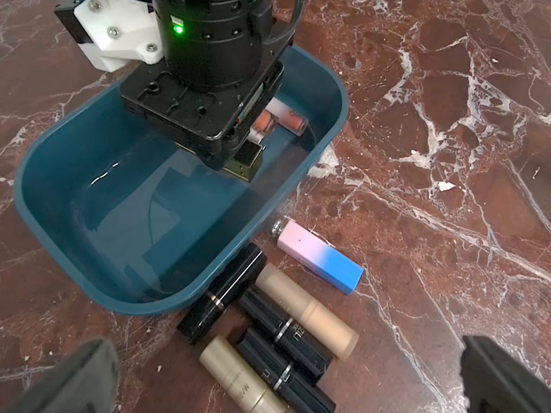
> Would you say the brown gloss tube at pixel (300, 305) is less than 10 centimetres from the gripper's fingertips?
no
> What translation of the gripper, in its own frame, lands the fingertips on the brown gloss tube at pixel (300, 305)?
1.1 centimetres to the right, then 12.6 centimetres down, then 12.7 centimetres forward
